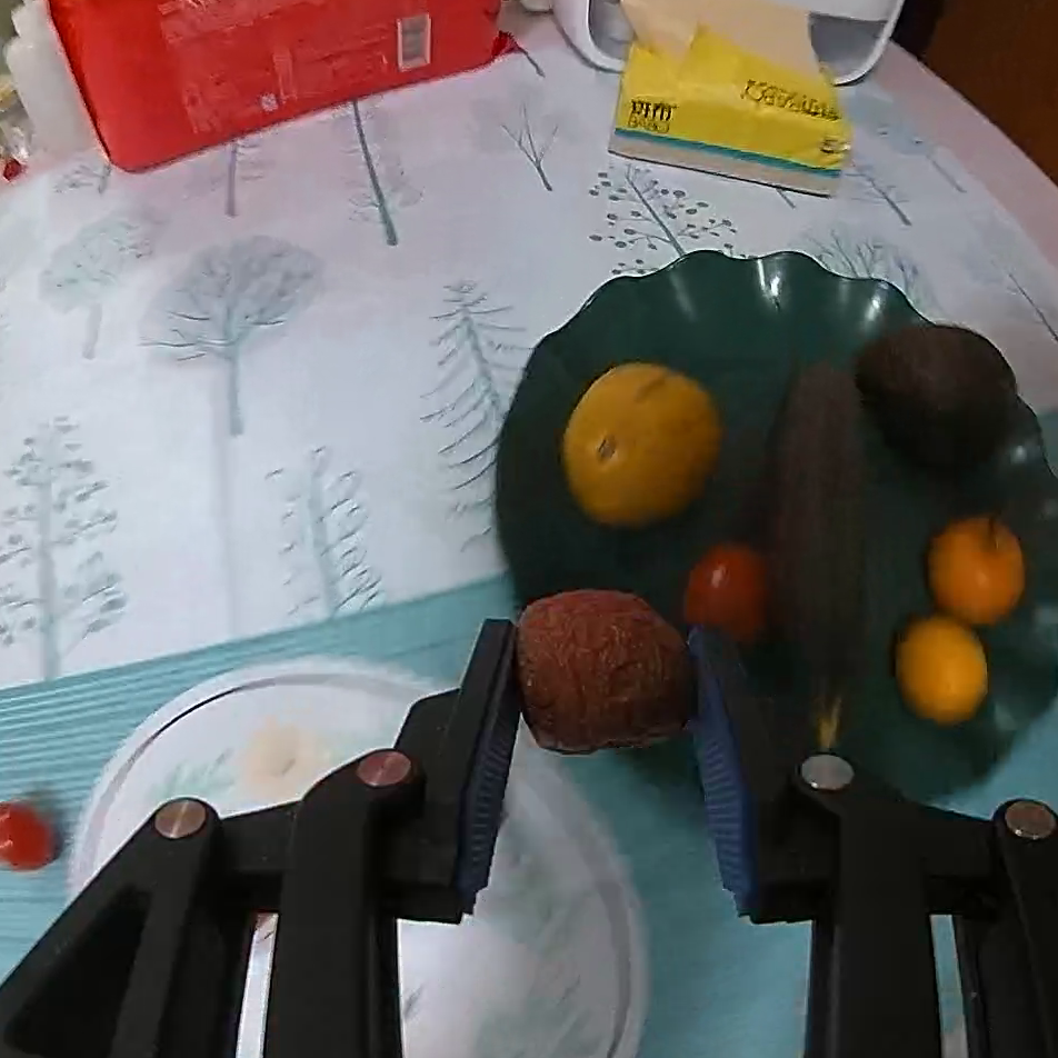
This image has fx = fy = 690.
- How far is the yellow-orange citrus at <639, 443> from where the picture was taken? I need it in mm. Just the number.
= 212
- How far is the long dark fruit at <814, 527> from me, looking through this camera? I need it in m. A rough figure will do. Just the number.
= 0.21
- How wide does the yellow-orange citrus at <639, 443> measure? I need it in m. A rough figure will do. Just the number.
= 0.05
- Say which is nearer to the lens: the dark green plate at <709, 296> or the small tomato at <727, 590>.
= small tomato
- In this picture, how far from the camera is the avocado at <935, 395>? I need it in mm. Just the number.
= 235
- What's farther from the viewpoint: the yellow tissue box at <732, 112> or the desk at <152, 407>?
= yellow tissue box
